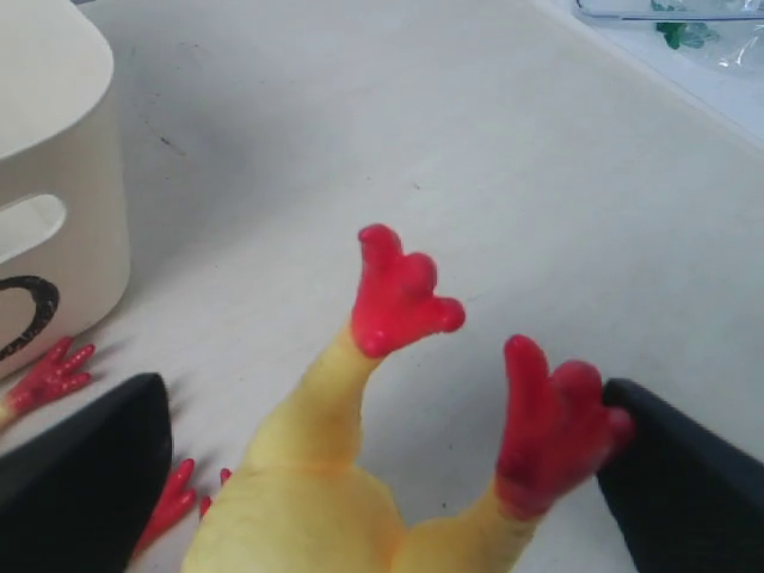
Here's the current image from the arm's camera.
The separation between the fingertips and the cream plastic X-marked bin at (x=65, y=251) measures 7.8 inches.
